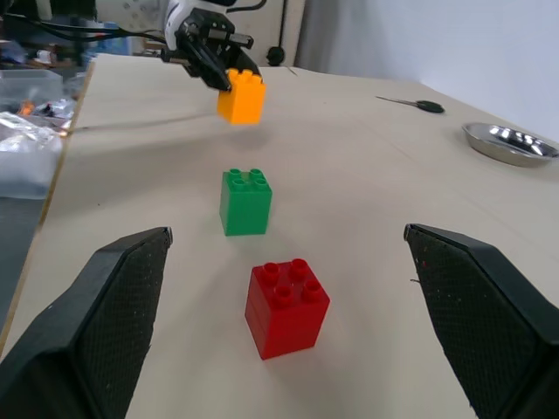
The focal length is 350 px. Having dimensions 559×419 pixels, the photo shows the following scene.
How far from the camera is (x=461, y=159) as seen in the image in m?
0.472

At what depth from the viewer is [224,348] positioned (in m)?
0.178

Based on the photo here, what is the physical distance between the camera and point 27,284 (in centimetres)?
19.4

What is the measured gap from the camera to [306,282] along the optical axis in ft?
0.567

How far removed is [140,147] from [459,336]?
1.106ft

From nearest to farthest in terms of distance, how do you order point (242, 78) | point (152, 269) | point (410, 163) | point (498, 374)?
1. point (498, 374)
2. point (152, 269)
3. point (242, 78)
4. point (410, 163)

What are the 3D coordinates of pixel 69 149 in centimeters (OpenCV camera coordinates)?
(-19.6, -5.6, 32.8)

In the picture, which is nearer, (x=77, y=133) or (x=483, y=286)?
(x=483, y=286)

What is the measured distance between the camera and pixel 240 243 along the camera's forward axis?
25.4 centimetres

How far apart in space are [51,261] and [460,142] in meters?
0.557

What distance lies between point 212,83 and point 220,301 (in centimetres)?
21.7

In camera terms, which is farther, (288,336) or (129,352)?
(288,336)

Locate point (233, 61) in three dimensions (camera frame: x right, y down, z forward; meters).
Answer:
(-0.043, -0.154, 0.360)

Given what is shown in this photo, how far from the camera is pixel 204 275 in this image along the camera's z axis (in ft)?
0.723

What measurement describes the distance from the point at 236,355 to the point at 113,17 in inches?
13.23

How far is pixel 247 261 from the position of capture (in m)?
0.238

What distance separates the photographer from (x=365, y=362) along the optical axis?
0.183m

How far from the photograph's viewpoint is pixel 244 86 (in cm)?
31.9

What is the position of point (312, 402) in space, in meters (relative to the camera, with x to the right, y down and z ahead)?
(0.018, 0.092, 0.161)

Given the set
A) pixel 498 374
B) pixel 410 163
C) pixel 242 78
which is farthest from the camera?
pixel 410 163

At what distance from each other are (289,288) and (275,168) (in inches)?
7.94

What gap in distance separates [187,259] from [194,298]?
35mm

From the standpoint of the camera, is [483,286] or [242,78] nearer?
[483,286]
